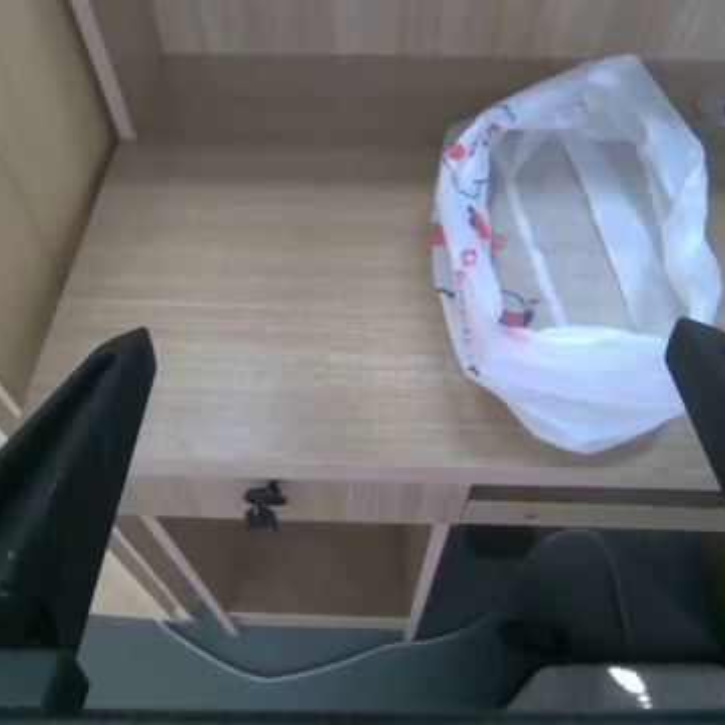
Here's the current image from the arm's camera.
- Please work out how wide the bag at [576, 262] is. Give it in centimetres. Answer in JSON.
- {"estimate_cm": 19.5}
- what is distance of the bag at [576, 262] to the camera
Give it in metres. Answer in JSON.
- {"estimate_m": 0.526}
